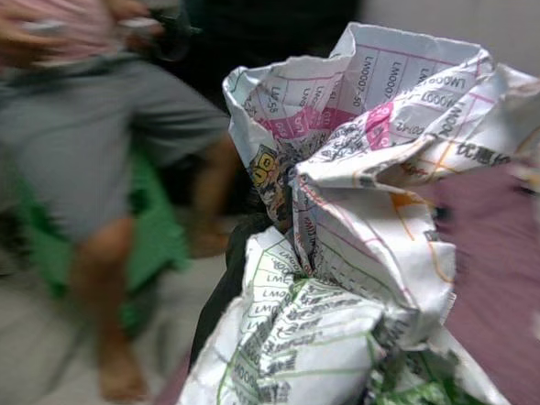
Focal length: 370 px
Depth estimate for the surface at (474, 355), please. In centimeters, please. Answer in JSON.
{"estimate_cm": 45.5}
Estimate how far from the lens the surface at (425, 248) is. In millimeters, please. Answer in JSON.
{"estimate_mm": 64}
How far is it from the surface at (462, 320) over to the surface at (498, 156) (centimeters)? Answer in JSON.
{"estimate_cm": 51.0}
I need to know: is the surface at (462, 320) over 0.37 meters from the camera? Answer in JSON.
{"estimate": true}
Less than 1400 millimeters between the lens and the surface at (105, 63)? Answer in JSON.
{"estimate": true}
